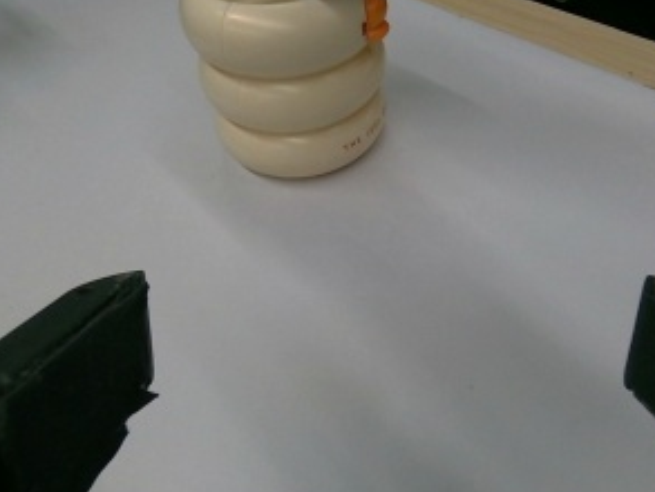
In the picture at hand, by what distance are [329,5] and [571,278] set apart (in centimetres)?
16.6

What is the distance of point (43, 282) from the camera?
254mm

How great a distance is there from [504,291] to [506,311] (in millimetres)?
11

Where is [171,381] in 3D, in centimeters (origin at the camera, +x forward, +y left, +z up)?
(21.2, 6.8, -5.9)

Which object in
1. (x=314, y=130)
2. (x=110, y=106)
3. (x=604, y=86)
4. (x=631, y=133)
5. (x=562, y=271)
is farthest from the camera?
(x=110, y=106)

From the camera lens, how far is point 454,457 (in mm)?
181

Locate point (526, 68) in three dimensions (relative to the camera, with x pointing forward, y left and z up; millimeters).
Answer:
(333, -138, 123)

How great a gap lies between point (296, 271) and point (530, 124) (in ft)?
0.571

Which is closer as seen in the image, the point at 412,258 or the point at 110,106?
the point at 412,258

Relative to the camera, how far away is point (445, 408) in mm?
193

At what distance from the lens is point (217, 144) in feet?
1.022

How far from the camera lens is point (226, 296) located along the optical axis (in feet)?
0.778

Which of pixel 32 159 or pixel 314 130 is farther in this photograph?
pixel 32 159

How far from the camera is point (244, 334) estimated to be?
22.3 cm

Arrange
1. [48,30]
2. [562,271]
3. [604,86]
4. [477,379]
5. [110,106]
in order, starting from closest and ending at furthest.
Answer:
[477,379]
[562,271]
[604,86]
[110,106]
[48,30]

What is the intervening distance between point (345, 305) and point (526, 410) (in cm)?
8.9

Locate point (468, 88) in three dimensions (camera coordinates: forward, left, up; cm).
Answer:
(32.4, -9.5, 10.6)

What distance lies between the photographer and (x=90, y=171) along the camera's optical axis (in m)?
0.307

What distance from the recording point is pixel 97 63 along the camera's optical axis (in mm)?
389

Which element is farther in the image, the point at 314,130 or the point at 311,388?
the point at 314,130

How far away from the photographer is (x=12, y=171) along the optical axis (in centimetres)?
31.4

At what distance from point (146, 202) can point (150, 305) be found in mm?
73

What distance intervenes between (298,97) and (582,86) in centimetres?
20.1
